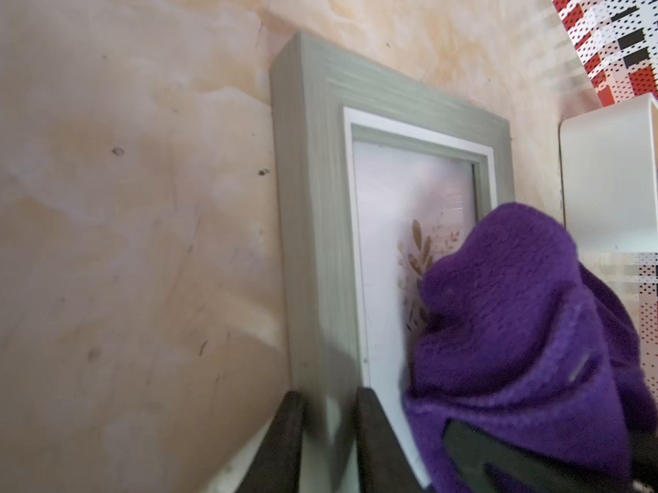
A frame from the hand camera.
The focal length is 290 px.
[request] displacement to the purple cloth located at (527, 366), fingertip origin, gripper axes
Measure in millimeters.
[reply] Right: 68 mm; up: 9 mm; forward: 6 mm.
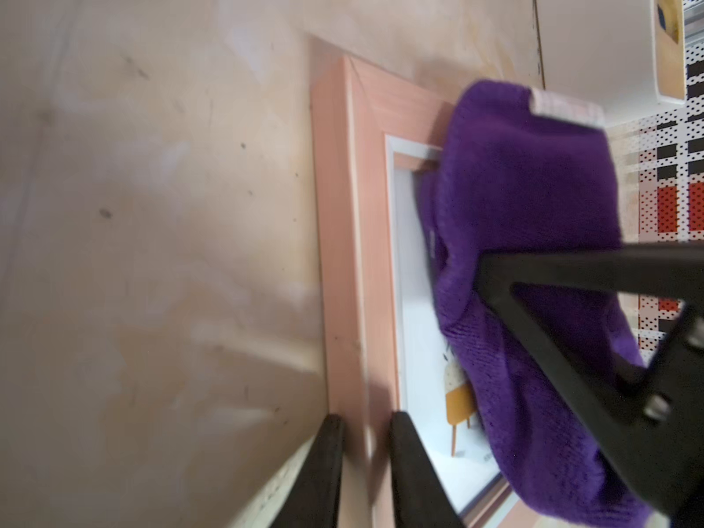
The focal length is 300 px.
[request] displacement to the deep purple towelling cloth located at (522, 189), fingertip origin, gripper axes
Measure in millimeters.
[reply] Right: 56 mm; up: 62 mm; forward: 40 mm.
